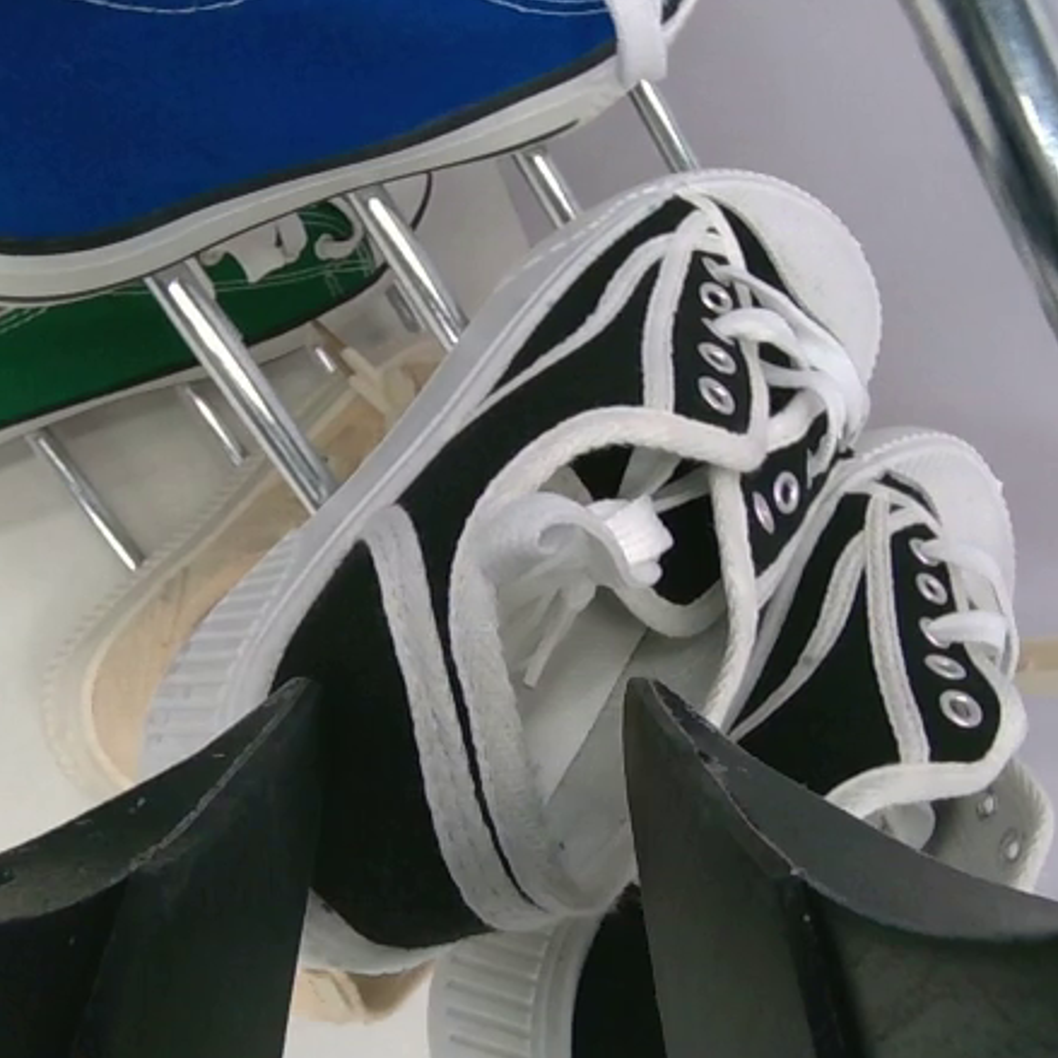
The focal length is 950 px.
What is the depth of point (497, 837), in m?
0.138
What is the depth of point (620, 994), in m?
0.174
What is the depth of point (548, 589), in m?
0.155
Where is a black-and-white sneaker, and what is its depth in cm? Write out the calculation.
Position in the image: (630, 432)
Edge pixels: (393, 430), (714, 714)
Apparent size = sqrt((714 - 393)^2 + (714 - 430)^2) = 429 px
Physical size: about 7.6 cm
Distance from the camera = focal length * physical size / apparent size = 950 * 7.6 / 429 = 16.8 cm
